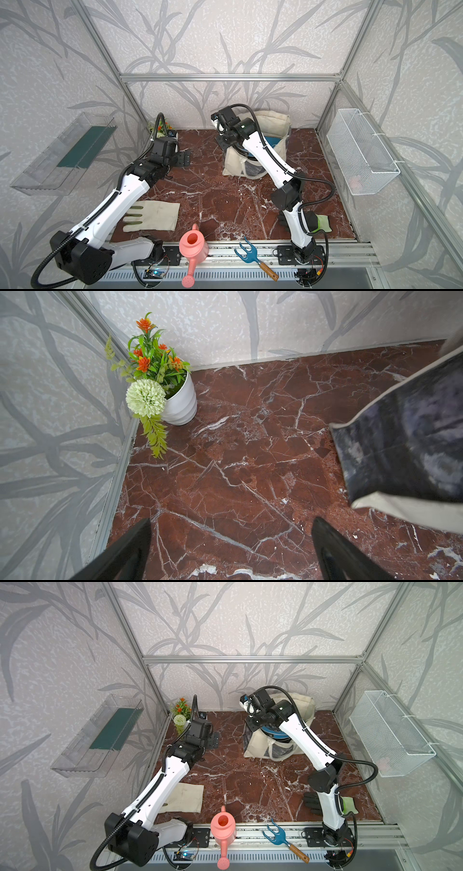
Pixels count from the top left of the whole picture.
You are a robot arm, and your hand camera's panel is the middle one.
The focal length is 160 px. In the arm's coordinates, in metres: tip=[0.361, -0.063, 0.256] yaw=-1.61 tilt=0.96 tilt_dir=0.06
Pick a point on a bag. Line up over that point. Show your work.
Bag: at (406, 446)
Spot straight below the gripper: (248, 526)
Error right in the image ≈ 0.210 m
Error up in the image ≈ 0.083 m
Image right, in the arm's axes = (cos(yaw), sin(yaw)) = (cos(-1.61), sin(-1.61)) = (-0.039, -0.999)
Image up, in the arm's axes = (-sin(yaw), cos(yaw)) = (0.999, -0.039)
Move = error right · image right + error up · image up = 0.210 · (-0.039, -0.999) + 0.083 · (0.999, -0.039) = (0.075, -0.213) m
New position = tip + move = (0.361, -0.063) + (0.075, -0.213) = (0.436, -0.276) m
Length of the move = √(0.075² + (-0.213)²) = 0.226 m
Lined up before the move (within 0.02 m)? 0.226 ≥ 0.02, so no
